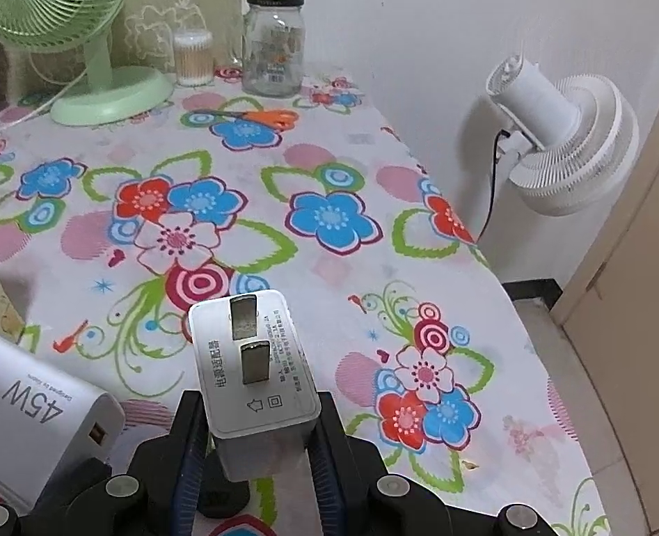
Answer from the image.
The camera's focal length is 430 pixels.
<question>Would you say the spot at pixel (579, 339) or the spot at pixel (231, 365) is farther from the camera?</question>
<answer>The spot at pixel (579, 339), by depth.</answer>
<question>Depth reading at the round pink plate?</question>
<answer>I can't find the round pink plate in this picture.</answer>
<question>Please compare the smaller white adapter and the spot at pixel (310, 102) and say which is nearer to the camera.</question>
<answer>The smaller white adapter is closer to the camera.</answer>
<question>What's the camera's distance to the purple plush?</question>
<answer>I don't see any purple plush in this image.</answer>
<question>How far away does the spot at pixel (410, 50) sit from the point where this was shot?</question>
<answer>Roughly 26.6 in from the viewpoint.</answer>
